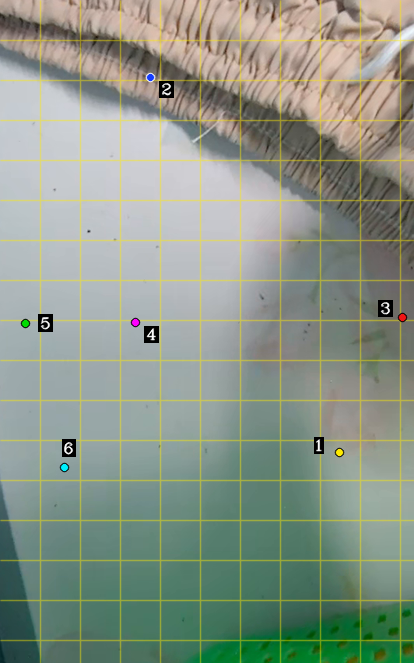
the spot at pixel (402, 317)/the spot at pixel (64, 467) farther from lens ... the spot at pixel (64, 467)
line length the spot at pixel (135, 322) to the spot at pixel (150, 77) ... 9.4 cm
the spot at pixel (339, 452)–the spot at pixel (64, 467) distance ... 10.2 cm
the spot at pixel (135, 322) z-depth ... 20.9 cm
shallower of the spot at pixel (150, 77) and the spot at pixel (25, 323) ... the spot at pixel (150, 77)
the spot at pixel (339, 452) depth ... 19.2 cm
